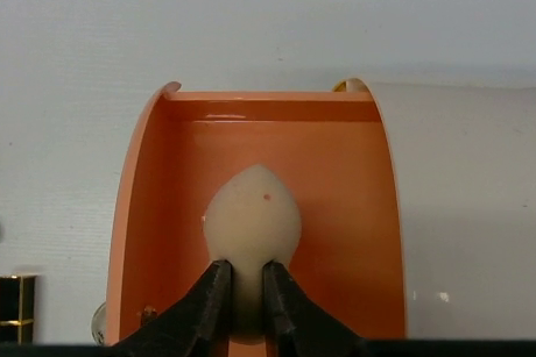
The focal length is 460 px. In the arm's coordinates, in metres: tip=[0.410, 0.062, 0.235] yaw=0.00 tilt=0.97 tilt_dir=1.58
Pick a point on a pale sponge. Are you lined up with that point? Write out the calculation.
Pale sponge: pixel (253, 207)
Going straight down, the gripper lands at: (246, 269)
Offset right in the image ≈ 0.002 m
Offset up in the image ≈ 0.021 m
Image right, in the arm's axes = (cos(yaw), sin(yaw)) = (cos(0.00), sin(0.00)) = (1.000, 0.000)
Image up, in the arm's axes = (-sin(yaw), cos(yaw)) = (0.000, 1.000)
Move = offset right × image right + offset up × image up = 0.002 × (1.000, 0.000) + 0.021 × (0.000, 1.000) = (0.002, 0.021) m
Target = tip + move = (0.410, 0.062) + (0.002, 0.021) = (0.412, 0.083) m
Length of the move = √(0.002² + 0.021²) = 0.021 m
Lined up (within 0.02 m)? 0.021 ≥ 0.02, so no
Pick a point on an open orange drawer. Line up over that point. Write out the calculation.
Open orange drawer: pixel (344, 219)
Going straight down, the gripper lands at: (246, 269)
Offset right in the image ≈ 0.042 m
Offset up in the image ≈ 0.021 m
Image right, in the arm's axes = (cos(yaw), sin(yaw)) = (cos(0.00), sin(0.00)) = (1.000, 0.000)
Image up, in the arm's axes = (-sin(yaw), cos(yaw)) = (0.000, 1.000)
Move = offset right × image right + offset up × image up = 0.042 × (1.000, 0.000) + 0.021 × (0.000, 1.000) = (0.042, 0.021) m
Target = tip + move = (0.410, 0.062) + (0.042, 0.021) = (0.452, 0.083) m
Length of the move = √(0.042² + 0.021²) = 0.047 m
Lined up before the move (within 0.02 m)? 0.047 ≥ 0.02, so no
